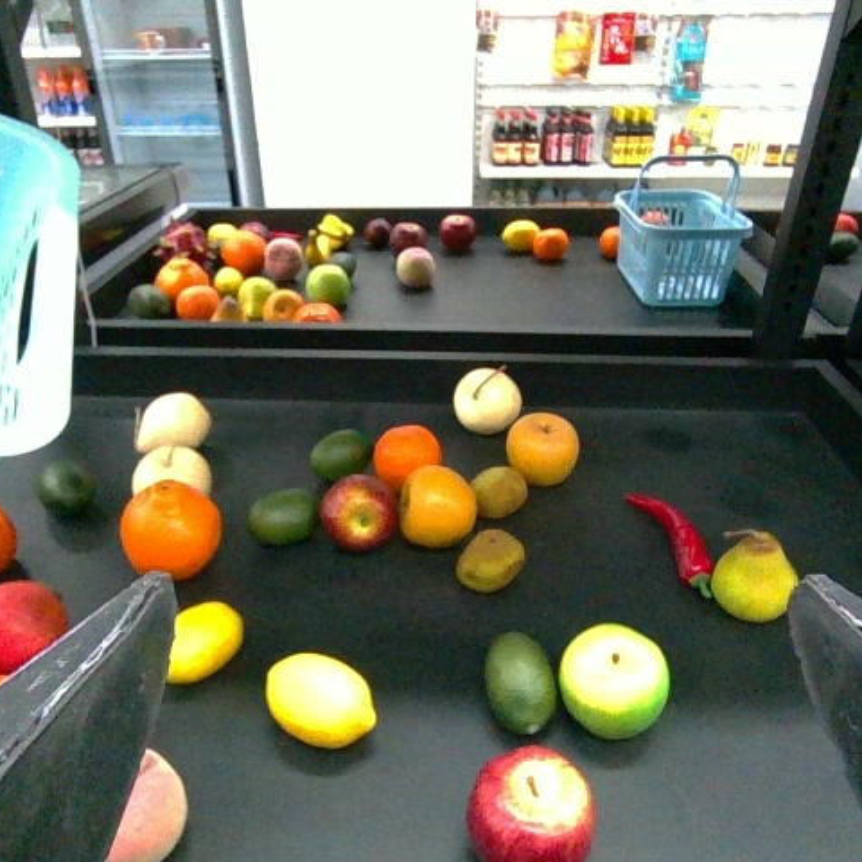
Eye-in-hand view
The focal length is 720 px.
Tell me how long the avocado at 519,679 is, end to end. Use cm. Answer: about 8.4 cm
ok so the red chili at 686,541 and the red apple at 528,809, which one is further away from the camera in this shot Answer: the red chili
From where this photo was taken, how far away is the green apple at 611,679 (cm)? Answer: about 54.2 cm
How broad is the lemon at 320,699 (cm)? Answer: about 8.6 cm
What distance is the shelf at 850,537 from the camera at (cm)? Answer: about 76.2 cm
